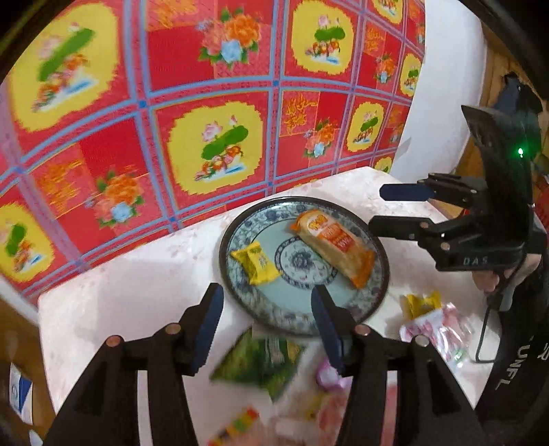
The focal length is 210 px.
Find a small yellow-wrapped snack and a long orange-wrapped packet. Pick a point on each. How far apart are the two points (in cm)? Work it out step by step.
Small yellow-wrapped snack: pixel (256, 262), depth: about 19.2 cm
Long orange-wrapped packet: pixel (335, 250), depth: about 19.8 cm
Gap across the image: about 7.7 cm
Depth gap = 19.8 - 19.2 = 0.6 cm
Straight-line distance = sqrt(gap across the image^2 + depth gap^2) = sqrt(7.7^2 + 0.6^2) = 7.7 cm
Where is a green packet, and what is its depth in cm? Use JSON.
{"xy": [261, 360], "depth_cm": 12.2}
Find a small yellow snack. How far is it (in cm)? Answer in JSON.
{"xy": [424, 304], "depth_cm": 16.3}
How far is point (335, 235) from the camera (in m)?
0.209
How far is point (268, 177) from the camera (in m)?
0.292
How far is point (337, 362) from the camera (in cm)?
6.6
